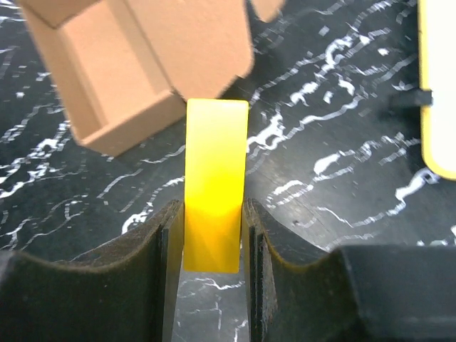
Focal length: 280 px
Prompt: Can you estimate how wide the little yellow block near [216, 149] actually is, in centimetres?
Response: 2.9

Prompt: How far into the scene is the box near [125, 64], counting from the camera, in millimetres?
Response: 301

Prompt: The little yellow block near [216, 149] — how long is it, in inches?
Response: 3.5

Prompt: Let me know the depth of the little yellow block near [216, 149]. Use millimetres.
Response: 136

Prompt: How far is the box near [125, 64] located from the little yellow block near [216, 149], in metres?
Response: 0.223

